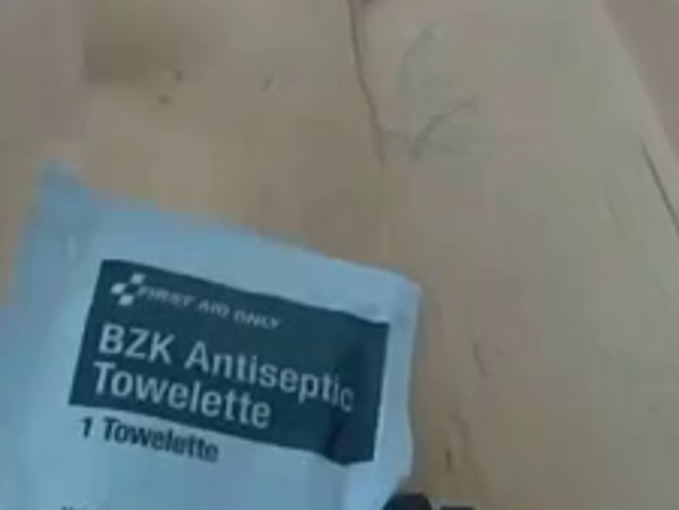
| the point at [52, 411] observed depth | 106 mm. |
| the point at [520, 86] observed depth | 176 mm. |
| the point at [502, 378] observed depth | 133 mm. |
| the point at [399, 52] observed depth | 179 mm. |
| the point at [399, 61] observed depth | 177 mm. |
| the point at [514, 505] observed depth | 120 mm. |
